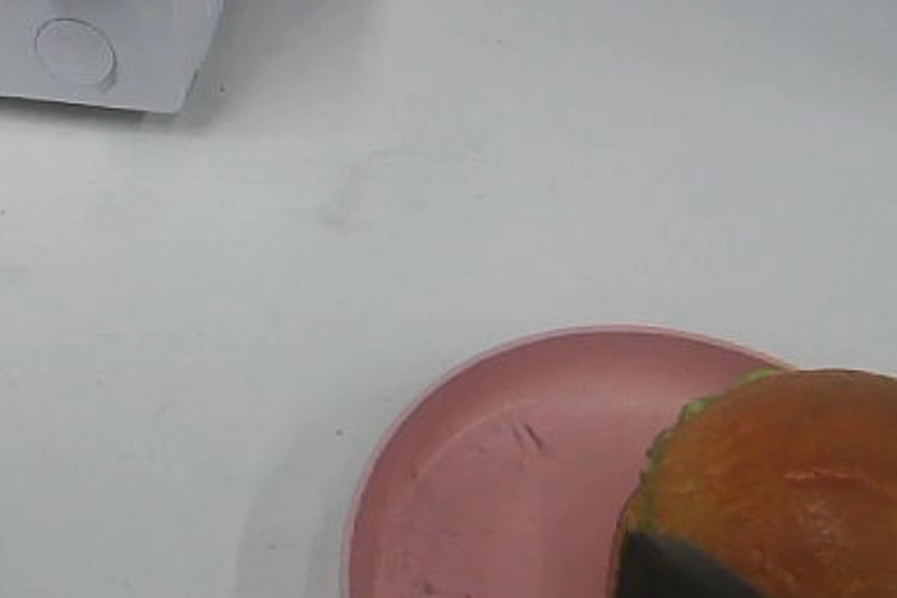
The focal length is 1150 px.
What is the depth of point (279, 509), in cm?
40.6
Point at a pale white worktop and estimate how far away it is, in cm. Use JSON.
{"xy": [3, 346], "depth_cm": 45.4}
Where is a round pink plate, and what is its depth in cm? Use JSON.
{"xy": [468, 596], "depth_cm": 38.0}
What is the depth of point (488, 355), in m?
0.413
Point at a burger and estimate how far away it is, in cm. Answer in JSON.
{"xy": [842, 509], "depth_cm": 28.3}
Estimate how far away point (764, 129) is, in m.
0.546
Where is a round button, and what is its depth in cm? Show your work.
Pixel: (79, 54)
Edges: (35, 54), (113, 54)
Size in pixels = 113 - 35 = 78 px
Real size ≈ 3.5 cm
Depth = focal length × real size / size in pixels = 1150 × 3.5 / 78 = 51.6 cm
